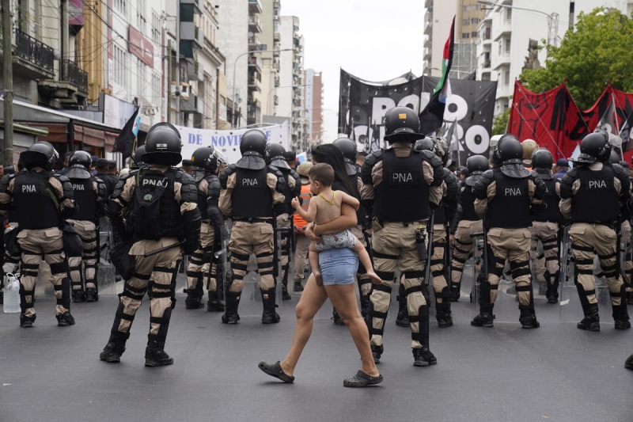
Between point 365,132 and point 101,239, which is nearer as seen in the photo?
point 101,239

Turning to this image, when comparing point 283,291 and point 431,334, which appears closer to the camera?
point 431,334

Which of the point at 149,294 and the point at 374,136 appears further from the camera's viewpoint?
the point at 374,136

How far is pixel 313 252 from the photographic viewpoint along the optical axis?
6.92 metres

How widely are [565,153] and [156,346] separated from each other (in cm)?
1226

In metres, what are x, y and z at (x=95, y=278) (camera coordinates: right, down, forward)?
(-2.87, 0.87, 11.91)

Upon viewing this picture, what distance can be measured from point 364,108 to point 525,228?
1035 cm

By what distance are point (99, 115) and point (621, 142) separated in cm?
1939

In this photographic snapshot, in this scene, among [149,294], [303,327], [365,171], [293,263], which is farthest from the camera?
[293,263]

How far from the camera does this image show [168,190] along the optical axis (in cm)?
757

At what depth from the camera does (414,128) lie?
789cm

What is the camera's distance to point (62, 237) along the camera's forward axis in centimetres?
973

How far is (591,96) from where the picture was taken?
39125 millimetres

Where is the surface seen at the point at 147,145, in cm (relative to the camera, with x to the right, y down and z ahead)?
(-140, -55, 764)

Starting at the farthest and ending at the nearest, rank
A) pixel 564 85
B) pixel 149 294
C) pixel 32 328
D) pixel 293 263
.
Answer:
pixel 564 85
pixel 293 263
pixel 149 294
pixel 32 328

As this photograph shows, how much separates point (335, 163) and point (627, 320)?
4.12 metres

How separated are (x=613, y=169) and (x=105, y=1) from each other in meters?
32.4

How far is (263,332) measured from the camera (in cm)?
947

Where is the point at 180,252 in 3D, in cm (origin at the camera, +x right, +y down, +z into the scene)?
(-115, 35, 779)

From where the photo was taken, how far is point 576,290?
10.2 metres

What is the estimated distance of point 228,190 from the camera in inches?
396

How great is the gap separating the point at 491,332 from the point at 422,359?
203cm

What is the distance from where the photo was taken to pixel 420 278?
25.4 ft
